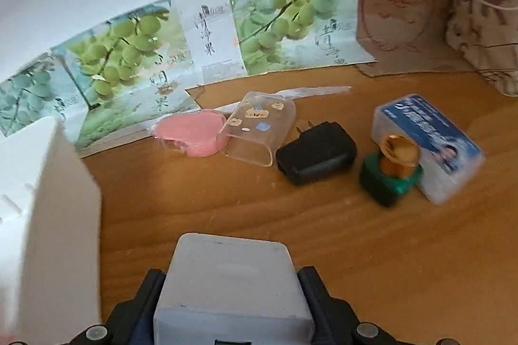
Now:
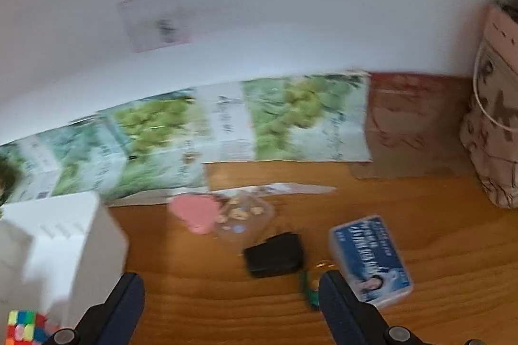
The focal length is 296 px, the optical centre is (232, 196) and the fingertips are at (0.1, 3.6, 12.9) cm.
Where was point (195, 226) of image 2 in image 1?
[195, 147]
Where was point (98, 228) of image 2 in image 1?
[59, 163]
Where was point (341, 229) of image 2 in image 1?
[386, 107]
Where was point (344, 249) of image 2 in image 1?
[401, 125]
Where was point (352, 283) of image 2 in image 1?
[427, 156]
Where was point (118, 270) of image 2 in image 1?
[94, 229]
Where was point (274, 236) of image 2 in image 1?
[310, 128]
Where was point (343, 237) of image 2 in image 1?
[393, 114]
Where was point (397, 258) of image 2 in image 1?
[456, 128]
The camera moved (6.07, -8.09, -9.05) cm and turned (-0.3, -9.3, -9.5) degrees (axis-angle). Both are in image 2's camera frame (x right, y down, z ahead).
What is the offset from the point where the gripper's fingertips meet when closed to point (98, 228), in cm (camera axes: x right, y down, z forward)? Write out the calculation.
In image 1: (59, 163)
Lens distortion: too large to triangulate
Estimated depth ≈ 29.1 cm
Right of the camera ≈ -14.3 cm
Down from the camera ≈ 3.3 cm
Offset = (right, down, depth) - fingertips = (-14.3, 3.3, 29.1) - (0.1, 3.6, 12.9) = (-14.4, -0.3, 16.2) cm
Is that point where the fingertips would close? no
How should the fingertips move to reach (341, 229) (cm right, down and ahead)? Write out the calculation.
In image 1: (386, 107)
Lens distortion: too large to triangulate
Estimated depth ≈ 27.4 cm
Right of the camera ≈ 10.6 cm
Down from the camera ≈ 3.2 cm
Offset = (right, down, depth) - fingertips = (10.6, 3.2, 27.4) - (0.1, 3.6, 12.9) = (10.5, -0.4, 14.5) cm
Is that point where the fingertips would close? no
